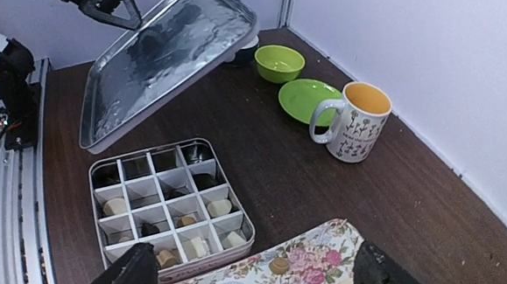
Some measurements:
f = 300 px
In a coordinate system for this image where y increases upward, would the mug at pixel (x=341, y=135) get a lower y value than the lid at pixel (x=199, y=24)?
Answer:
yes
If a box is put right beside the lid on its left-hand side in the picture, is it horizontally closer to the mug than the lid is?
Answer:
no
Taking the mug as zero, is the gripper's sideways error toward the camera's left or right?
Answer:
left
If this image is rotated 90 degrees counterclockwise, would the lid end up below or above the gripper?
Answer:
below
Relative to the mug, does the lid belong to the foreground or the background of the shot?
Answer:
the foreground
